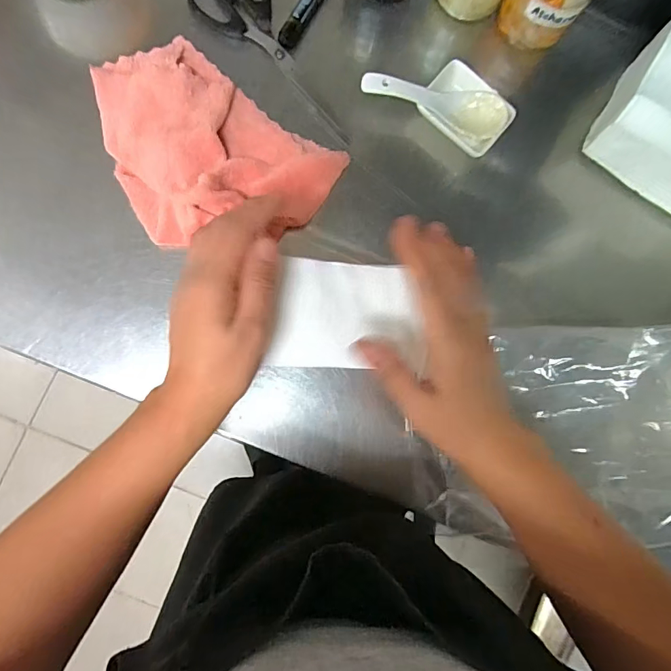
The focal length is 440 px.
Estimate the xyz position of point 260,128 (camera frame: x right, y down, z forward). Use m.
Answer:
(-0.068, -0.188, 0.400)

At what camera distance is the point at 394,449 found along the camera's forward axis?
39.6 centimetres

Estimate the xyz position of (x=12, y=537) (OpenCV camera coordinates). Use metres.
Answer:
(-0.184, 0.115, 0.251)

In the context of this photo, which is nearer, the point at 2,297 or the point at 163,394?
the point at 163,394

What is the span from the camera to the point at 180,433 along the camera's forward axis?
0.896 ft

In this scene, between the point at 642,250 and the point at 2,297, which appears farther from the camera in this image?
the point at 642,250

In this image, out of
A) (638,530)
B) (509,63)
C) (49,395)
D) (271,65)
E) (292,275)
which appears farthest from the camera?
(49,395)

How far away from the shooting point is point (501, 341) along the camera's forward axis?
39.8 centimetres

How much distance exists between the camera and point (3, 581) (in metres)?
0.242

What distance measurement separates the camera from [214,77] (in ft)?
1.298

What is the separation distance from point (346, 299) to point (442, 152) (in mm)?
212

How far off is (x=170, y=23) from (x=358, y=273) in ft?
1.205

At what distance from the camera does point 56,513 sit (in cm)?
26.0

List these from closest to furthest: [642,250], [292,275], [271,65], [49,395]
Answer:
[292,275], [271,65], [642,250], [49,395]

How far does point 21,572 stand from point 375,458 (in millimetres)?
261

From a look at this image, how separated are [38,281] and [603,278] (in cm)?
78.4

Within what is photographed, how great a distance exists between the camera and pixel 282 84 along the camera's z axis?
40.7cm

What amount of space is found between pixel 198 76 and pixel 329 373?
0.948ft

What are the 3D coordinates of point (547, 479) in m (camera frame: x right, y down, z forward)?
(0.135, 0.092, 0.281)

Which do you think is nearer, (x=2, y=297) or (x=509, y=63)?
(x=2, y=297)

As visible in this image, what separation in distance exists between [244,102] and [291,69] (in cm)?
5.6

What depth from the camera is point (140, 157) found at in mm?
378

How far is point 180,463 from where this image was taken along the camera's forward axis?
0.282 m
